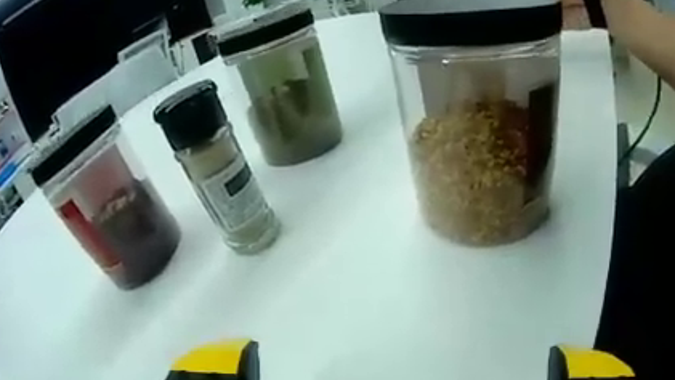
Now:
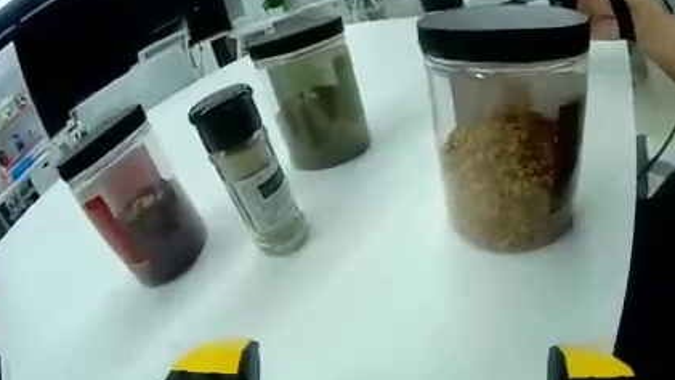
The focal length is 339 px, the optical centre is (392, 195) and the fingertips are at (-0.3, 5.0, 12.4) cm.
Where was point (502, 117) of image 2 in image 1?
[473, 106]
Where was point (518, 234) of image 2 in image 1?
[491, 228]
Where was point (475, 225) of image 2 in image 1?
[448, 219]
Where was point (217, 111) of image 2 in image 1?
[182, 107]
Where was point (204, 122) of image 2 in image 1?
[169, 120]
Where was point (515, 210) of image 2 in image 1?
[486, 202]
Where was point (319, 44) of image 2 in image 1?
[289, 36]
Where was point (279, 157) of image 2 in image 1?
[247, 154]
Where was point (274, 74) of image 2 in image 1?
[246, 70]
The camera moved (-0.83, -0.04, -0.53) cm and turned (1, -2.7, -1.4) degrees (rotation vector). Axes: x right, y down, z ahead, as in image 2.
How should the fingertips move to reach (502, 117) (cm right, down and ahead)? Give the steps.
Match in image 1: (473, 106)
Lens distortion: too large to triangulate
Estimated depth ≈ 13.4 cm
Right of the camera ≈ 4.6 cm
Down from the camera ≈ -3.3 cm
From the fingertips = (right, down, depth) − fingertips = (4.6, -3.3, 13.4) − (-0.3, 5.0, 12.4) = (4.9, -8.3, 1.0) cm
Between the fingers? no
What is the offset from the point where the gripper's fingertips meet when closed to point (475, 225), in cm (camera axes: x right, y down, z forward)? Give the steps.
Match in image 1: (448, 219)
Lens distortion: too large to triangulate
Estimated depth ≈ 18.0 cm
Right of the camera = (x − centre x) × depth / focal length = (475 − 392) × 18.0 / 339 = 4.4 cm
Down from the camera = (y − centre y) × depth / focal length = (225 − 195) × 18.0 / 339 = 1.6 cm
From the fingertips = (right, down, depth) − fingertips = (4.4, 1.6, 18.0) − (-0.3, 5.0, 12.4) = (4.7, -3.4, 5.6) cm
Between the fingers? no
